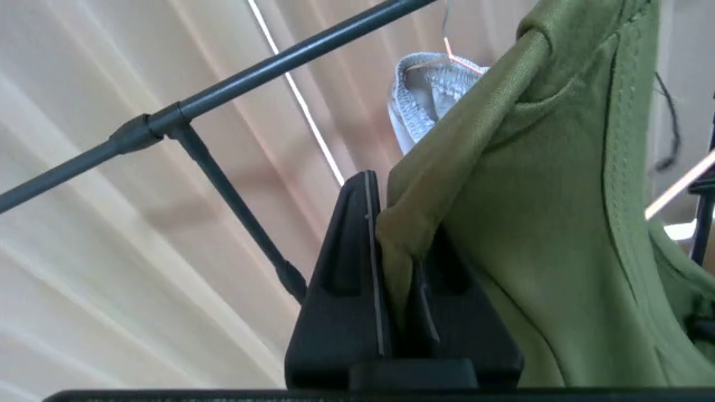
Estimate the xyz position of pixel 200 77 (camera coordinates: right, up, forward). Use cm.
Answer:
(-24.4, 19.5, 57.3)

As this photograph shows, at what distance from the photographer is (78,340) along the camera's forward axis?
31.81 inches

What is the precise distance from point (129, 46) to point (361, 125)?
0.390 metres

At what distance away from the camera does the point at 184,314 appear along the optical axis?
0.836 m

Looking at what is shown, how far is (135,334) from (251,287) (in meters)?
0.298

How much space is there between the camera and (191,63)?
558 mm

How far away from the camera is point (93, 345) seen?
0.826 m

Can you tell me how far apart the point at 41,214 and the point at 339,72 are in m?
0.586

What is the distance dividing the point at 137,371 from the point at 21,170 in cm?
57.6

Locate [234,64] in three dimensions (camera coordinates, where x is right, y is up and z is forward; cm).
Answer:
(-18.9, 21.5, 57.0)

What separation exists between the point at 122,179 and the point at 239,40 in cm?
32.3

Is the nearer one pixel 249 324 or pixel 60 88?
pixel 60 88

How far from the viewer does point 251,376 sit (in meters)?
1.016

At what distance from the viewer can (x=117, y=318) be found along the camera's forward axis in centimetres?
80.0

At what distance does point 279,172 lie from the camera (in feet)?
2.254

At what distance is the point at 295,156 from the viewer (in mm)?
675

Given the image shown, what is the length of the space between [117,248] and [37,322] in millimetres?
267

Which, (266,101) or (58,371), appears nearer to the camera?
(266,101)

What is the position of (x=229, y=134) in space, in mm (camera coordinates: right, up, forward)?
(-216, 115, 630)

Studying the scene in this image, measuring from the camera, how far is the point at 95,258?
2.320ft

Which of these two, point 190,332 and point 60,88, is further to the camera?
point 190,332
